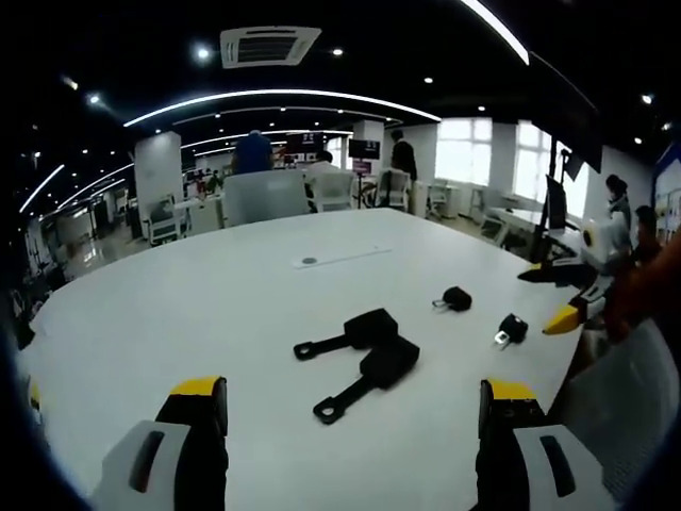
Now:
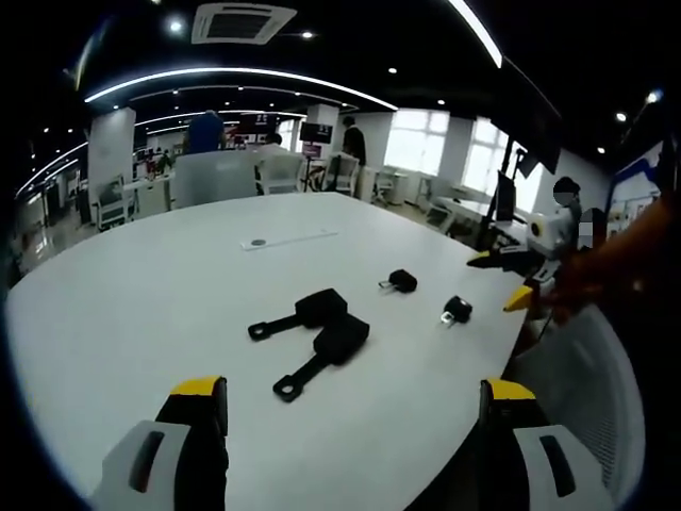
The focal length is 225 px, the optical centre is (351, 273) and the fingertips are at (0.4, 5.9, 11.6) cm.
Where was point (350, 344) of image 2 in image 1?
[398, 367]
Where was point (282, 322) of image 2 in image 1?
[329, 342]
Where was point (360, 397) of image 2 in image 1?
[404, 423]
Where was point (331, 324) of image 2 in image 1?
[380, 345]
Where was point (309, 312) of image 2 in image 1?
[358, 332]
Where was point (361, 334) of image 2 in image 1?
[410, 357]
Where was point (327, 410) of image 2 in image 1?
[368, 435]
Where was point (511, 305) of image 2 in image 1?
[552, 326]
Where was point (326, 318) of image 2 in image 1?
[375, 339]
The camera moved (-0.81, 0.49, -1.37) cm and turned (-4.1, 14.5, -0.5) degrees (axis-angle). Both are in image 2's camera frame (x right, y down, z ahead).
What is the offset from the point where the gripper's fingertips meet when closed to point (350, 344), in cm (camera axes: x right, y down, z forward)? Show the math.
Same point in image 1: (398, 367)
Lens distortion: too large to triangulate
Depth ≈ 28.6 cm
Right of the camera ≈ -0.1 cm
Down from the camera ≈ 9.2 cm
From the fingertips = (right, down, depth) - fingertips = (-0.1, 9.2, 28.6) - (0.4, 5.9, 11.6) = (-0.5, 3.3, 17.0) cm
Between the fingers? no
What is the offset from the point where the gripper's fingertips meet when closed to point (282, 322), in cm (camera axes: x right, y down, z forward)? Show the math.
Same point in image 1: (329, 342)
Lens distortion: too large to triangulate
Depth ≈ 32.1 cm
Right of the camera ≈ -10.3 cm
Down from the camera ≈ 7.2 cm
From the fingertips = (right, down, depth) - fingertips = (-10.3, 7.2, 32.1) - (0.4, 5.9, 11.6) = (-10.7, 1.3, 20.5) cm
Between the fingers? no
